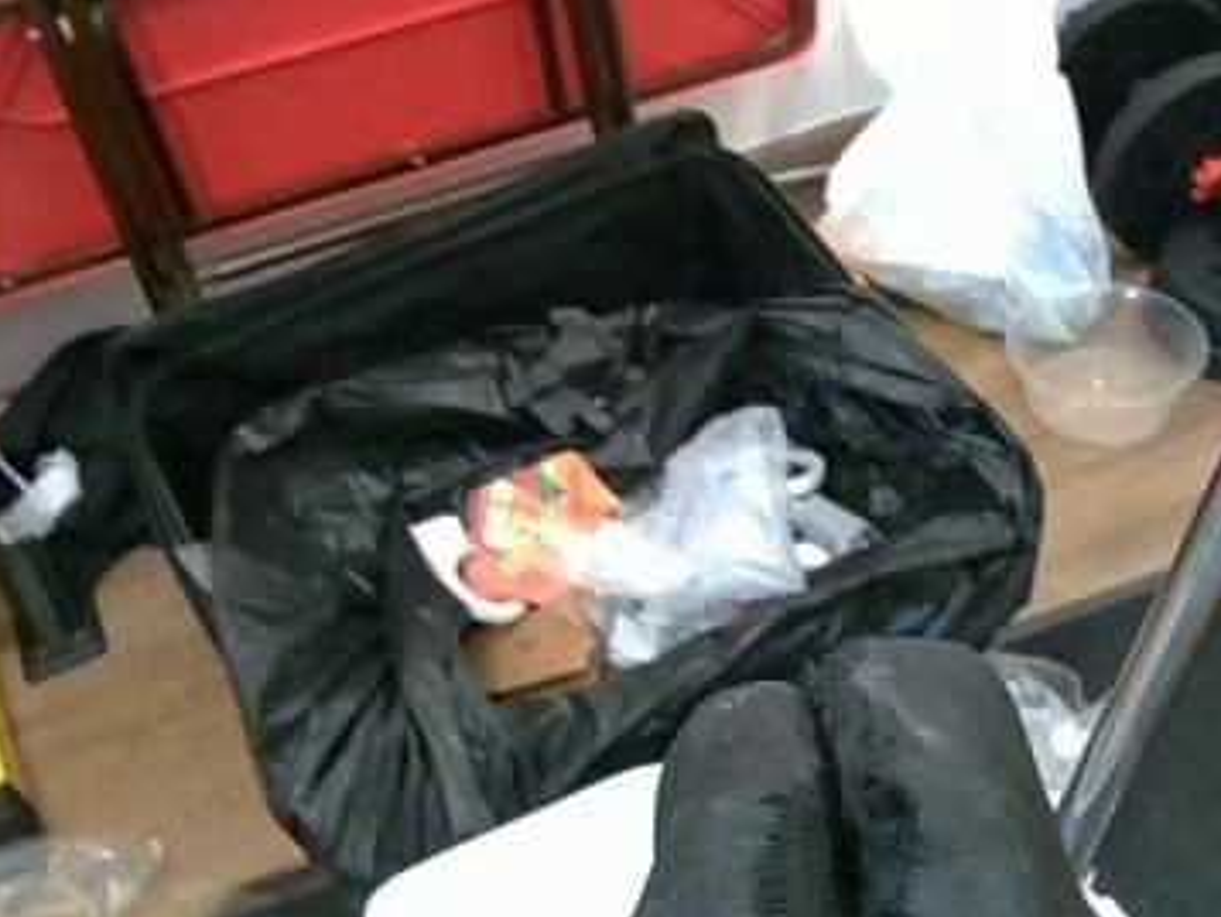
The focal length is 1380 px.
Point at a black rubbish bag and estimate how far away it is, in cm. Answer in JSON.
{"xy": [384, 754], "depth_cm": 75.3}
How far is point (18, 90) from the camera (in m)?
1.050
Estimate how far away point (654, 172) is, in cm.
101.4
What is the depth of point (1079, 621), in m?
1.057
